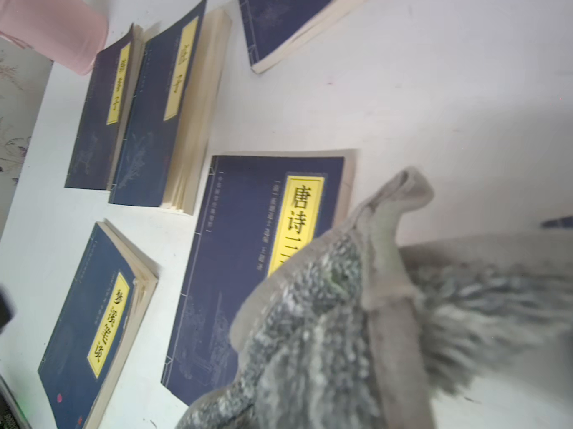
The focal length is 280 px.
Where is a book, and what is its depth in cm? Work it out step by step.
Location: (111, 289)
Edge pixels: (57, 427), (129, 244)
Apparent size = sqrt((129 - 57)^2 + (427 - 244)^2) = 197 px
True size: about 19.4 cm
Depth = focal length * true size / apparent size = 280 * 19.4 / 197 = 27.6 cm
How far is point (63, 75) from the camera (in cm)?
46.2
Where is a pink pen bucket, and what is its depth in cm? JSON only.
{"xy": [28, 8], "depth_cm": 34.1}
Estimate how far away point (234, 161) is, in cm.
23.6
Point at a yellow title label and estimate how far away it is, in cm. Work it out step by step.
Location: (106, 333)
Edge pixels: (92, 370), (125, 280)
Apparent size = sqrt((125 - 92)^2 + (370 - 280)^2) = 96 px
True size: about 9.3 cm
Depth = focal length * true size / apparent size = 280 * 9.3 / 96 = 27.1 cm
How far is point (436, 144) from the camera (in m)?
0.164
